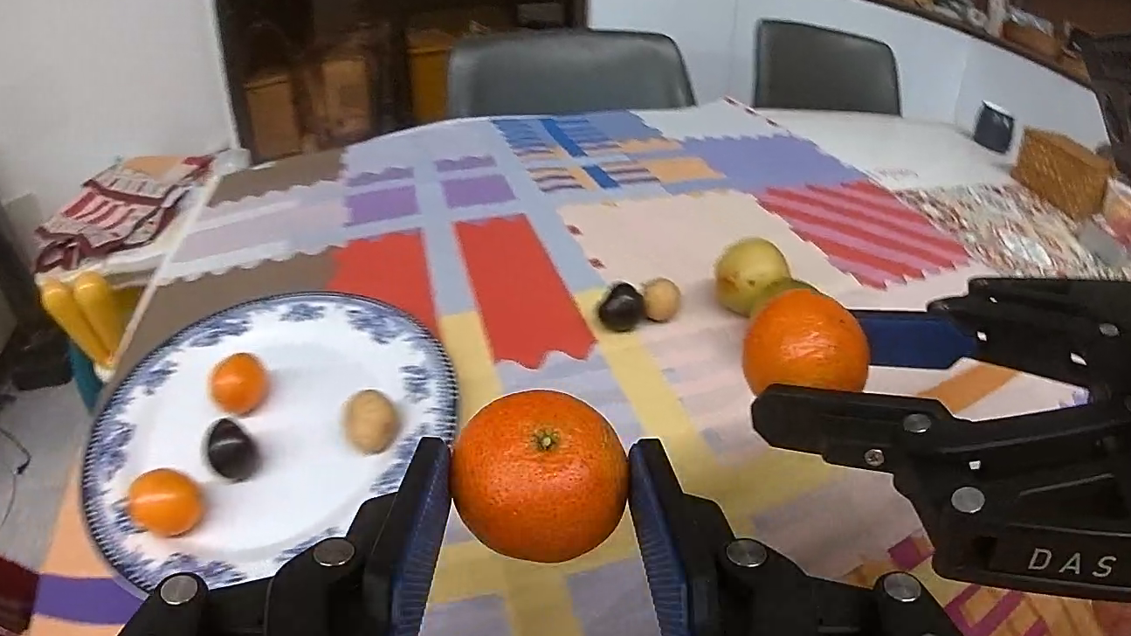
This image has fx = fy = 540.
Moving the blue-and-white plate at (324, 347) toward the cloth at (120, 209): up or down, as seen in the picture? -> Up
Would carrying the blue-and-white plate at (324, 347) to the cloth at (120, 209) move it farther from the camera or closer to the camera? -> Farther
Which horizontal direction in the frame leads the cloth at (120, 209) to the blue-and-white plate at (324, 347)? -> Right
